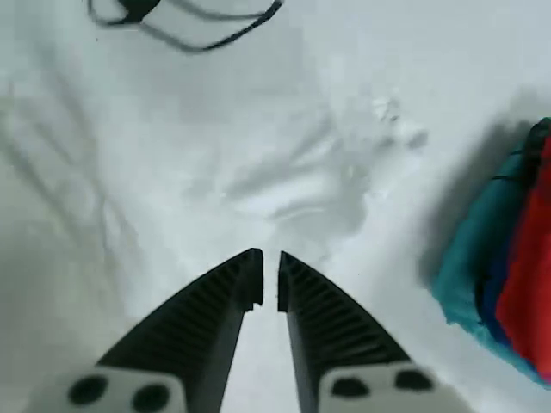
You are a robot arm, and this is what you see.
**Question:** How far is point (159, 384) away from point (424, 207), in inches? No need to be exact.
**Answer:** 8

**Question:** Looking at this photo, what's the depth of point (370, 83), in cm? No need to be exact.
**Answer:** 24

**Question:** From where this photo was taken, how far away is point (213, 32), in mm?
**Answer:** 221

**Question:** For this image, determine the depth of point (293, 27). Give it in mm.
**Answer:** 228

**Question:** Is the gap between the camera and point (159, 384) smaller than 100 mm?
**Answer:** yes

